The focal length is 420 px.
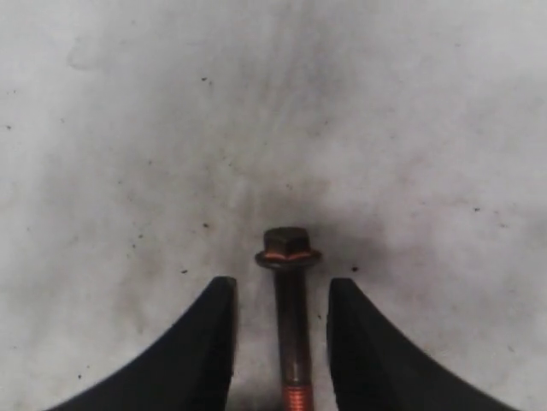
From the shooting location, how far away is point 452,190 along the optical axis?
0.139m

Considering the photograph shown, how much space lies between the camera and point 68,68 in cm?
14.3

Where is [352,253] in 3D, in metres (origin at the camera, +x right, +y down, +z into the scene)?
(0.026, 0.022, 0.141)

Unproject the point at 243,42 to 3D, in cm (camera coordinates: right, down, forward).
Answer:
(-1.0, -4.8, 14.0)

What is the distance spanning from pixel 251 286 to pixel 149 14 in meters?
0.097

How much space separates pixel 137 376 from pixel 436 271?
0.342 feet

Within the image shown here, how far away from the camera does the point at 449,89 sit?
0.454 feet

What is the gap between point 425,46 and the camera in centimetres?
13.8

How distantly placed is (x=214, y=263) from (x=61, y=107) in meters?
0.073

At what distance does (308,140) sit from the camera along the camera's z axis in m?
0.140

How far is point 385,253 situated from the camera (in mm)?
140

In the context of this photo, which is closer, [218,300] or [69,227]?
[218,300]

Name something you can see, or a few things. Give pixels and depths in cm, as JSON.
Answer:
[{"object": "bolt", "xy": [290, 258], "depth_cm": 12.8}]

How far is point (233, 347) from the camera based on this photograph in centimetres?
10.8

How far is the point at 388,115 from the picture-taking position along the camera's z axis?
0.457 feet

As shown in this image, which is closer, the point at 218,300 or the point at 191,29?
the point at 218,300
